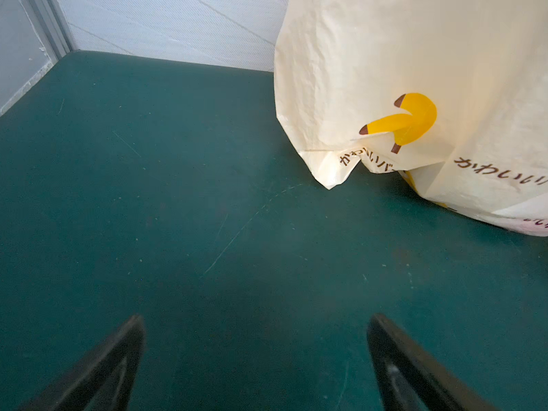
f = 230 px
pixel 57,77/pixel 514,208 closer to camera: Pixel 514,208.
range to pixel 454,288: 7.6 inches.
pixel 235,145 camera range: 9.9 inches.
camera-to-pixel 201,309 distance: 6.0 inches.
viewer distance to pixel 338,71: 6.3 inches.
